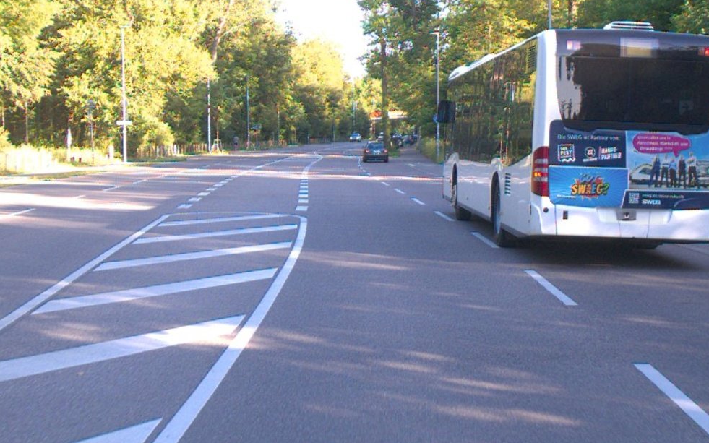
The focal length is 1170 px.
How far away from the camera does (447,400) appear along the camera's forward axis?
7.05 m

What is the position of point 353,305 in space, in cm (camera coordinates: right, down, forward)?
(-1, 74, 1089)

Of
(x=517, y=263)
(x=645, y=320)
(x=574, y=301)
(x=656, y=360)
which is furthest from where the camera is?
(x=517, y=263)

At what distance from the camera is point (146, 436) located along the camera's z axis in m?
6.23

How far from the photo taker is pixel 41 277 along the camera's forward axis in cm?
1283

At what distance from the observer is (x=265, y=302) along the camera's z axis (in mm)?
11112

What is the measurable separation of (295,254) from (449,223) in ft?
21.7

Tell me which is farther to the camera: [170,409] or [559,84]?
[559,84]

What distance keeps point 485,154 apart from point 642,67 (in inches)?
240

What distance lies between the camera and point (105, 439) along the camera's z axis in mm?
6056

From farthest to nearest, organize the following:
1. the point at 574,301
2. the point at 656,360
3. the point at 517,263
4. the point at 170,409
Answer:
the point at 517,263, the point at 574,301, the point at 656,360, the point at 170,409

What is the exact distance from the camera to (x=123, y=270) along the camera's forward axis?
13.5 metres

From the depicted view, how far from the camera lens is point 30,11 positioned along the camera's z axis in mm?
50984

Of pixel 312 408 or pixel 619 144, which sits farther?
pixel 619 144

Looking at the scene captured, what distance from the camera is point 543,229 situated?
13.9 m

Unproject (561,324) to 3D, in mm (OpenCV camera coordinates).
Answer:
(1768, 835, 9973)

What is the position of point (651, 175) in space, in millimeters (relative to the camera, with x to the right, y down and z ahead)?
(3506, -516, 13679)

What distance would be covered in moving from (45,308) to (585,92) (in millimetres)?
6670

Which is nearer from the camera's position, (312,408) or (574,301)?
(312,408)

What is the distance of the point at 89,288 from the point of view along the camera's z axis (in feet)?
38.9

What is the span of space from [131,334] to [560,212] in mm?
6186

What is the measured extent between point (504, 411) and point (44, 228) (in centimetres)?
1414

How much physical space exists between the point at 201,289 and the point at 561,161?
450cm
